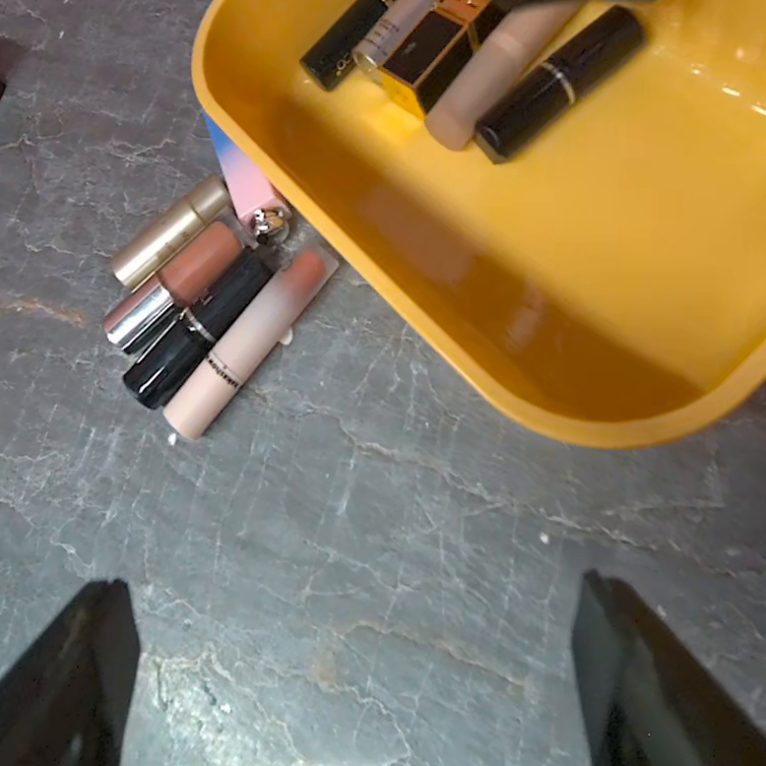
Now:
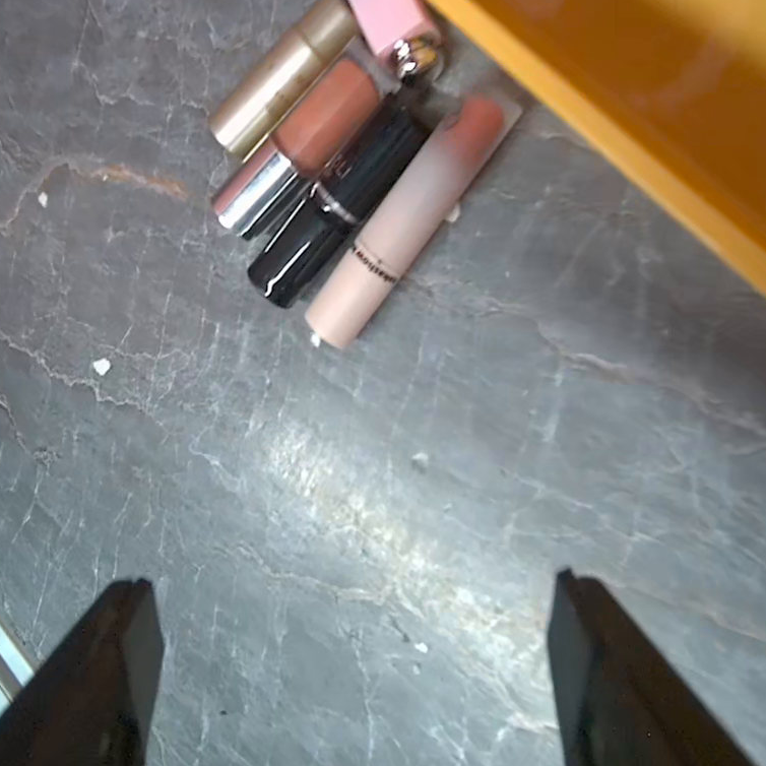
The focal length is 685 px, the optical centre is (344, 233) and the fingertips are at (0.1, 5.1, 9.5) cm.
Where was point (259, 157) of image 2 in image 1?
[145, 289]
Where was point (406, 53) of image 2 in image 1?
[262, 218]
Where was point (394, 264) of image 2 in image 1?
[238, 372]
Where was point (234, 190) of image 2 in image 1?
[121, 314]
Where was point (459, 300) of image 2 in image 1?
[285, 404]
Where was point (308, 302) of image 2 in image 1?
[168, 403]
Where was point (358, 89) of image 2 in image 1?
[225, 243]
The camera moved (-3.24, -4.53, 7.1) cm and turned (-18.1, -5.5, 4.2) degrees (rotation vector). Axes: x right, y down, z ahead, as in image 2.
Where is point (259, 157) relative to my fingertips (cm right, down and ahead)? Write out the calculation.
Match in image 1: (145, 289)
Lens distortion: small, but non-square pixels can throw off triangulation
Depth by eye ≈ 23.8 cm
Right of the camera ≈ -3.0 cm
Down from the camera ≈ -2.4 cm
Offset = (right, down, depth) - fingertips = (-3.0, -2.4, 23.8) - (0.1, 5.1, 9.5) = (-3.1, -7.5, 14.3) cm
Would closing now pinch that exact spot? no
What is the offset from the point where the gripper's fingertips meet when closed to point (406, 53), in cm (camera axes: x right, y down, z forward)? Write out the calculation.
Match in image 1: (262, 218)
Lens distortion: small
With the camera's turn undone = (262, 218) rotated by (18.1, 5.5, -4.2) degrees = (317, -3)
Disparity in x = 317 - 406 = -89 px
Pixels from centre = 317 - 344 = -27 px
Depth = (focal length × move right - pixels from centre × move ahead) / disparity = (685 × (-3.24) - (-27) × 7.1) / (-89) = (-2219.4 - (-191.7)) / (-89) = -2027.7 / (-89) = 22.8 cm
Right of the camera ≈ 2.1 cm
Down from the camera ≈ -5.6 cm
Offset = (right, down, depth) - fingertips = (2.1, -5.6, 22.8) - (0.1, 5.1, 9.5) = (2.0, -10.7, 13.3) cm
Would closing now pinch that exact spot? no
